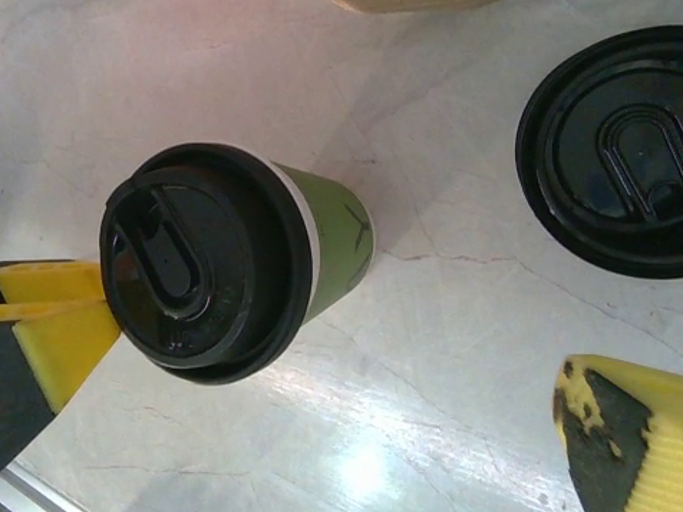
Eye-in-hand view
Someone directly in front of the camera, looking back at it, wants to face the green paper cup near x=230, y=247. Should they turn left or right? Return JSON. Answer: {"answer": "right"}
Taking x as the pixel column, increasing rightward, which object would argmax over x return: the green paper cup or the lid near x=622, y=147? Return JSON. Answer: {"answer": "the lid"}
Sweeping upward from the bottom border of the picture, would the lid be reached before the green paper cup? Return JSON. Answer: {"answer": "no"}
